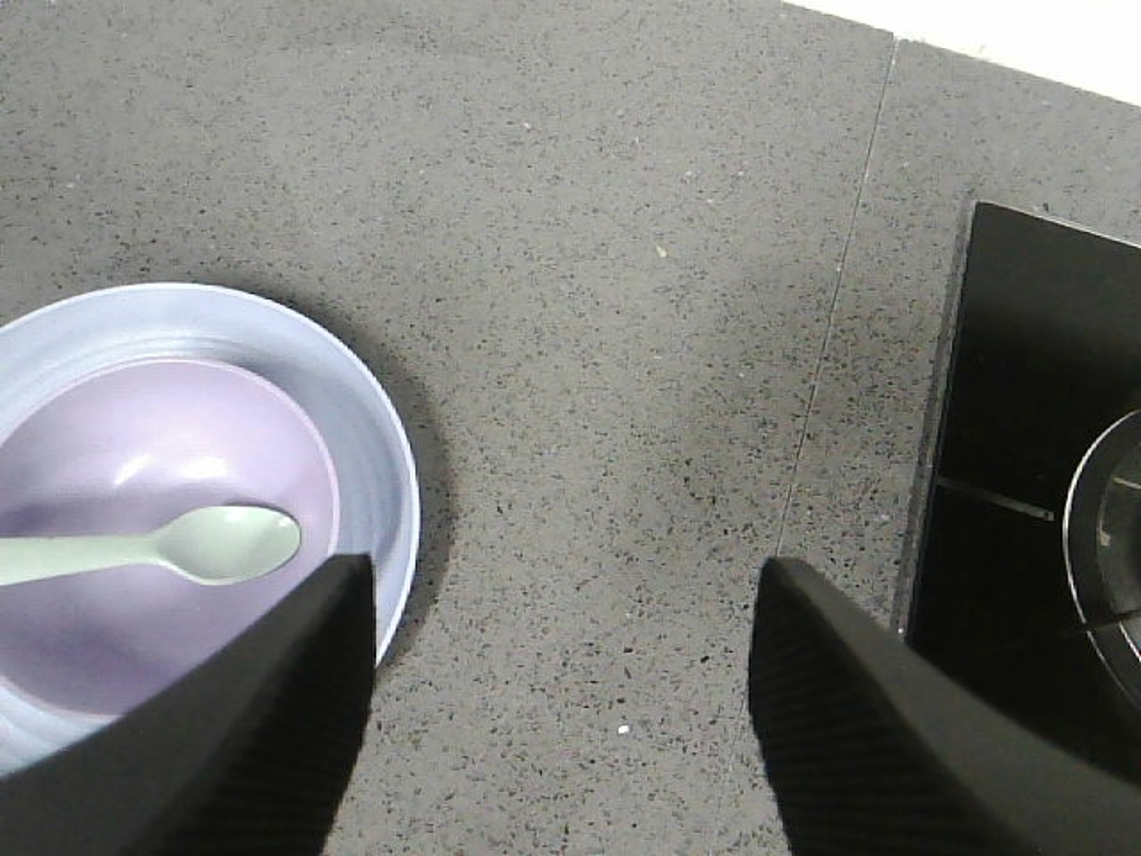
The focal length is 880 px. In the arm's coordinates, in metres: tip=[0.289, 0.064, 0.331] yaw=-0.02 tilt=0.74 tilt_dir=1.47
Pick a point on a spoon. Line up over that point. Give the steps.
Spoon: at (220, 544)
Where the gripper would land: (513, 703)
Error right in the image ≈ -0.121 m
Error up in the image ≈ 0.059 m
Image right, in the arm's axes = (cos(yaw), sin(yaw)) = (cos(-0.02), sin(-0.02)) = (1.000, -0.020)
Image up, in the arm's axes = (-sin(yaw), cos(yaw)) = (0.020, 1.000)
Move = error right × image right + error up × image up = -0.121 × (1.000, -0.020) + 0.059 × (0.020, 1.000) = (-0.120, 0.061) m
Target = tip + move = (0.289, 0.064) + (-0.120, 0.061) = (0.169, 0.125) m
Distance to move = √((-0.120)² + 0.061²) = 0.135 m
Lined up before the move (within 0.02 m)? 0.135 ≥ 0.02, so no
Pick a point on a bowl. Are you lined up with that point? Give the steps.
Bowl: at (90, 334)
Where the gripper would land: (513, 703)
Error right in the image ≈ -0.193 m
Error up in the image ≈ 0.153 m
Image right, in the arm's axes = (cos(yaw), sin(yaw)) = (cos(-0.02), sin(-0.02)) = (1.000, -0.020)
Image up, in the arm's axes = (-sin(yaw), cos(yaw)) = (0.020, 1.000)
Move = error right × image right + error up × image up = -0.193 × (1.000, -0.020) + 0.153 × (0.020, 1.000) = (-0.190, 0.157) m
Target = tip + move = (0.289, 0.064) + (-0.190, 0.157) = (0.099, 0.221) m
Distance to move = √((-0.190)² + 0.157²) = 0.246 m
Lined up (within 0.02 m)? 0.246 ≥ 0.02, so no
